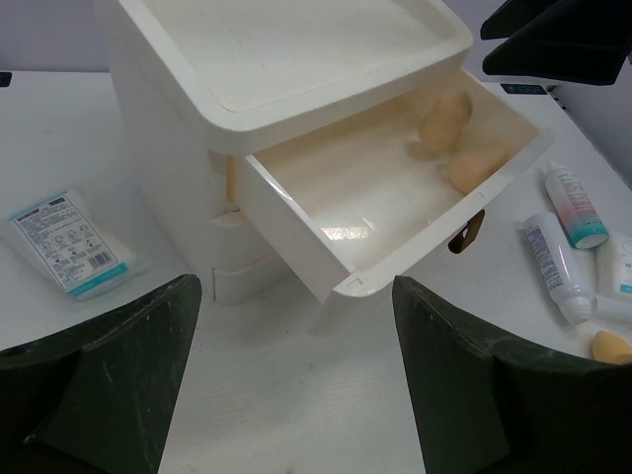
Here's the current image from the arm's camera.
Operator: How far must I push the gripper forward so the fingertips line up with the drawer @ column 350, row 199, in millimeters? Roughly is fine. Format: JSON
Robot: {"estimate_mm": 153}
Operator: For alignment with the drawer @ column 350, row 199, what lateral step should the arm take, in millimeters? Roughly is fine. Format: JSON Count right as positive.
Robot: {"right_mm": 39}
